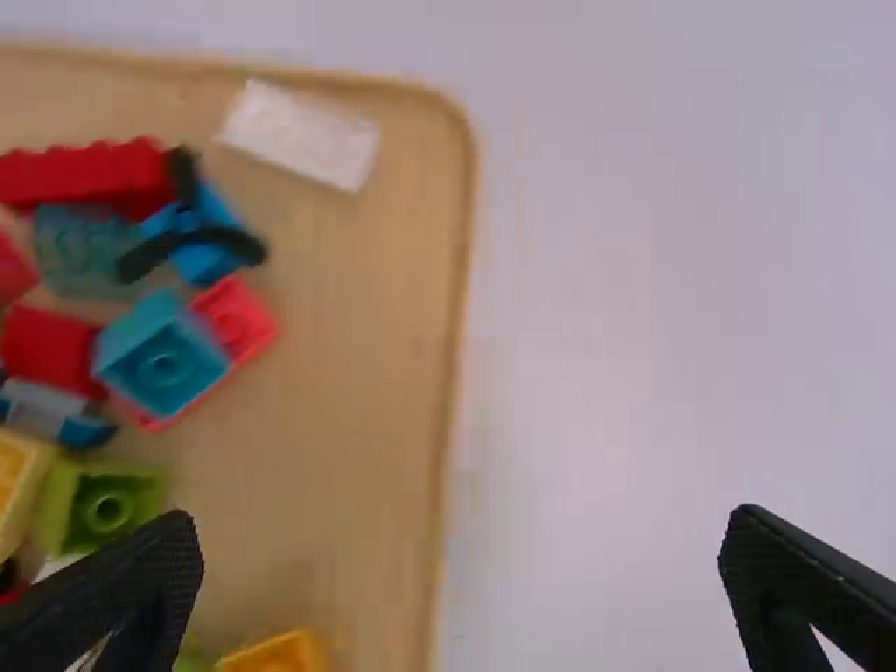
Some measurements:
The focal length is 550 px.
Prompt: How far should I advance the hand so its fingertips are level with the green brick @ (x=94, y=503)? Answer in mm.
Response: 85 millimetres.

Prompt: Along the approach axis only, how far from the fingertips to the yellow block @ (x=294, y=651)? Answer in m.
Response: 0.060 metres.

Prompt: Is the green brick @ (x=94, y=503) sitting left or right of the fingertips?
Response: Left.

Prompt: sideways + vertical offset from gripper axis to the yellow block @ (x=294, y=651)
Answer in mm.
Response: Left: 62 millimetres; down: 119 millimetres.

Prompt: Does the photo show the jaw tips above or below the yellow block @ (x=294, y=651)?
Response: Above.

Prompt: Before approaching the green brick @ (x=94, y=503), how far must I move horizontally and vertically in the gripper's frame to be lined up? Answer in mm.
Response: Left: 137 millimetres; down: 71 millimetres.

